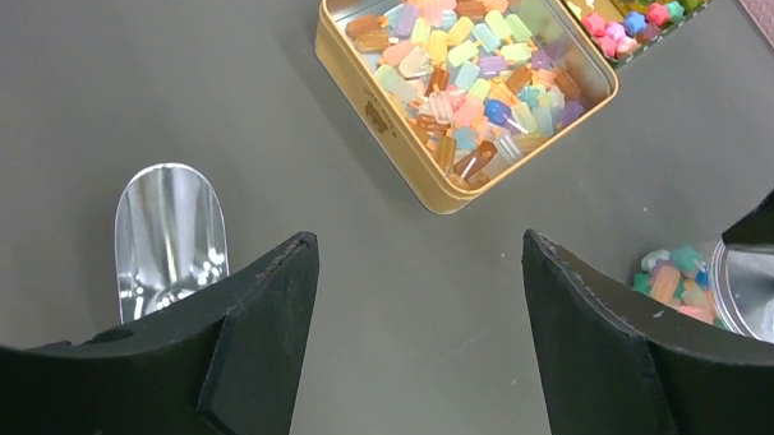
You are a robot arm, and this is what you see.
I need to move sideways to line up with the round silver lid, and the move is 22 cm to the right.
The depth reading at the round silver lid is 32 cm.
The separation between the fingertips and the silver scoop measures 20 cm.
